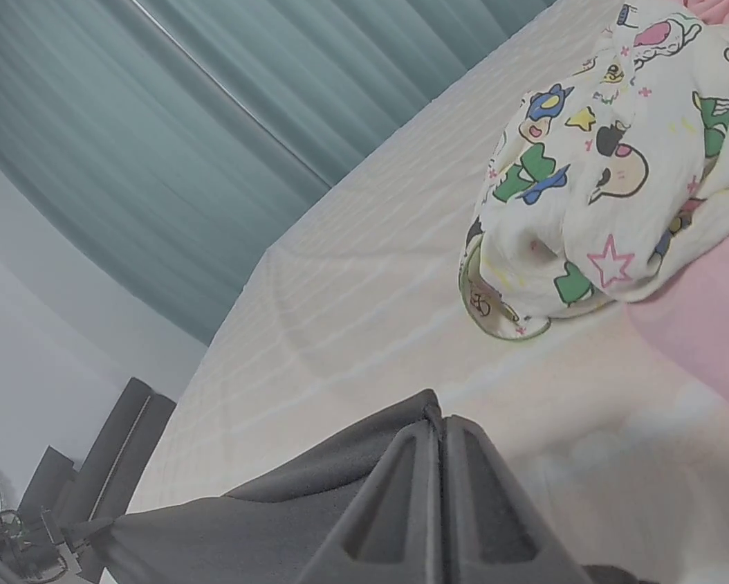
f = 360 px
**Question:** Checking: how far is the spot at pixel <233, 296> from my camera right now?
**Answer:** It's roughly 224.1 cm from the lens.

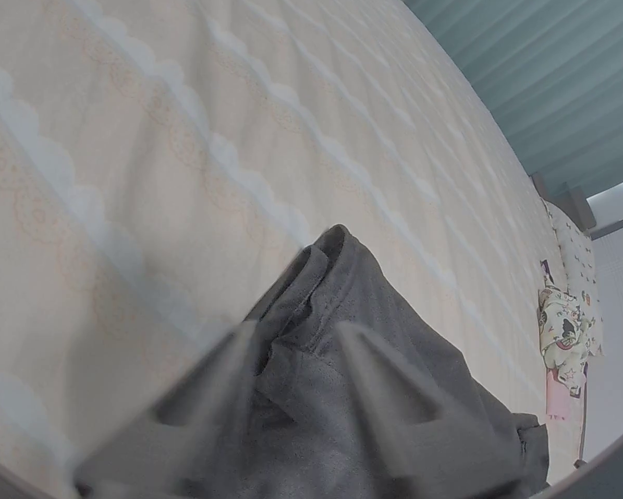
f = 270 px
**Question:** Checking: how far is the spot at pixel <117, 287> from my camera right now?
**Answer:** It's roughly 9.6 cm from the lens.

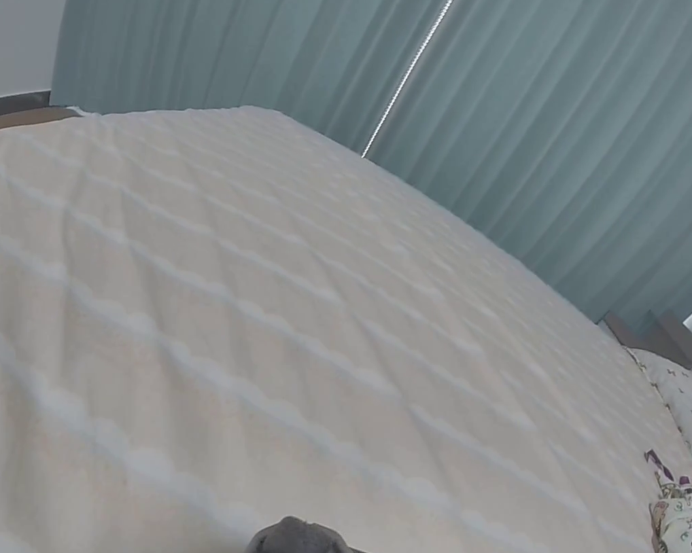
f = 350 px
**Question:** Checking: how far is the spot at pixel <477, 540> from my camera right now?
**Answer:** It's roughly 21.3 cm from the lens.

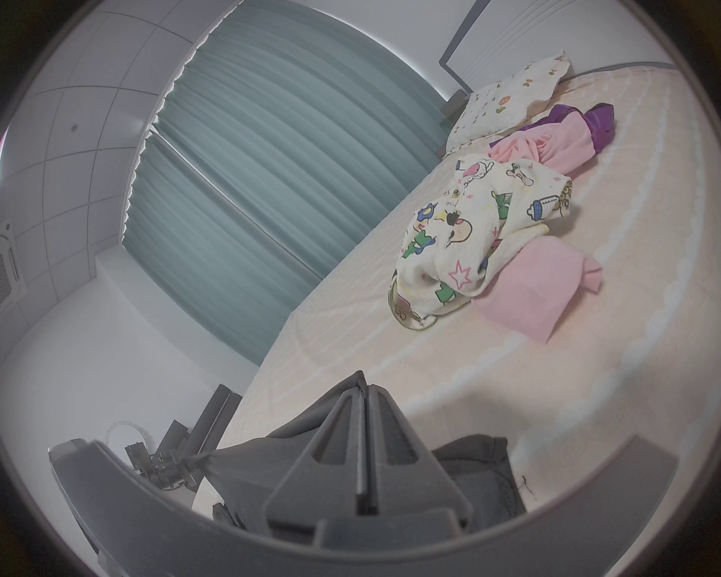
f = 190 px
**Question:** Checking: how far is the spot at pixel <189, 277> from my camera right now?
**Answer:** It's roughly 168.5 cm from the lens.

